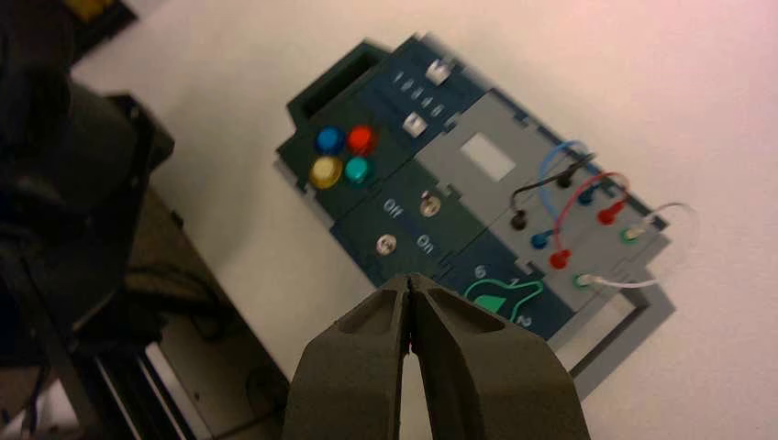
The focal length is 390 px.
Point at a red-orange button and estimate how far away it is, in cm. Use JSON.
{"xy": [361, 139], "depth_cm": 38.6}
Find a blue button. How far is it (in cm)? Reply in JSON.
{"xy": [330, 137], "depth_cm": 39.4}
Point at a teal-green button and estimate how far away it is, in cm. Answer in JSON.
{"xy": [358, 167], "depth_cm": 37.7}
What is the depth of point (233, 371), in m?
0.604
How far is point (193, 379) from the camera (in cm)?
53.2
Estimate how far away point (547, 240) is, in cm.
33.6
